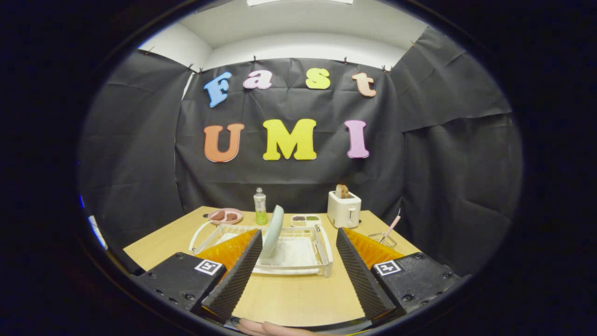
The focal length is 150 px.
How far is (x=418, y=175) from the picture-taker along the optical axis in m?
0.823

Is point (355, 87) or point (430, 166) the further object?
point (355, 87)

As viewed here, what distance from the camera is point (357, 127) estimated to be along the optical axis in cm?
100.4

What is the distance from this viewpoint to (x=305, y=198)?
1.012m

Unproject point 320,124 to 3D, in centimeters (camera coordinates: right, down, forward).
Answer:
(12.4, -37.9, 100.4)

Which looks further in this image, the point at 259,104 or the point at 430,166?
the point at 259,104

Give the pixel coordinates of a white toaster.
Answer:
(344, 210)

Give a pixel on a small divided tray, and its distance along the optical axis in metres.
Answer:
(305, 220), 0.765 metres

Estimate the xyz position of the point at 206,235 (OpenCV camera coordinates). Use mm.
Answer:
(-432, 332, 511)

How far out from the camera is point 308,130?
1000 mm

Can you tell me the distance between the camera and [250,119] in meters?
0.970

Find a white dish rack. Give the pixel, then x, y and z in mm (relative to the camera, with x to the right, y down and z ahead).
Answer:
(298, 261), at (-14, 342, 413)

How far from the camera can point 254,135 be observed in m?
0.981

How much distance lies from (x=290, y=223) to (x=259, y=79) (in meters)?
1.206

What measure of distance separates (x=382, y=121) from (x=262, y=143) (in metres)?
0.936

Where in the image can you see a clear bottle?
(260, 206)

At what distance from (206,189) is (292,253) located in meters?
0.850

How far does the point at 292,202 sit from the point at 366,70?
1.471 m

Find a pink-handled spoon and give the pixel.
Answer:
(391, 227)

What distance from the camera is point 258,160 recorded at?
0.990 metres

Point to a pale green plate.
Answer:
(273, 231)

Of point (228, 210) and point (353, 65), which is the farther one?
point (353, 65)

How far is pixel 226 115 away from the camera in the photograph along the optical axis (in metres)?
0.949
